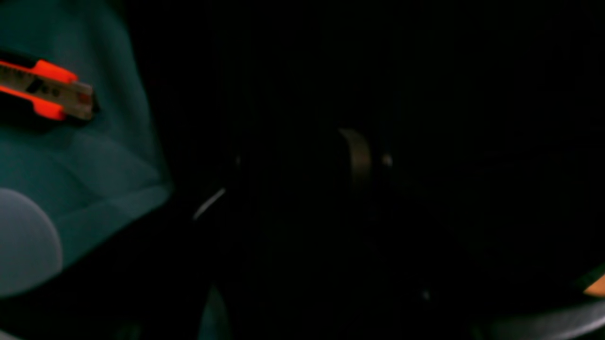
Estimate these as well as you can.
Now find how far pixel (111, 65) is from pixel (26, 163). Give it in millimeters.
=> 79 mm
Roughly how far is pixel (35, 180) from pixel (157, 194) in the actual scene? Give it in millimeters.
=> 74 mm
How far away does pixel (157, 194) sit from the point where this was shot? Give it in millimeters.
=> 159 mm
